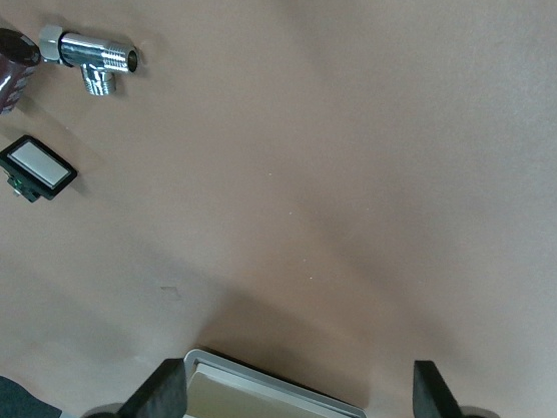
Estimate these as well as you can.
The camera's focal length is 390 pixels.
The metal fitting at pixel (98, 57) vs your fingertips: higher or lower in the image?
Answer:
The metal fitting at pixel (98, 57) is higher in the image.
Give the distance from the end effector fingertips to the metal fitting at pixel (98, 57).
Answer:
From the end effector fingertips to the metal fitting at pixel (98, 57) it is 9.9 inches.
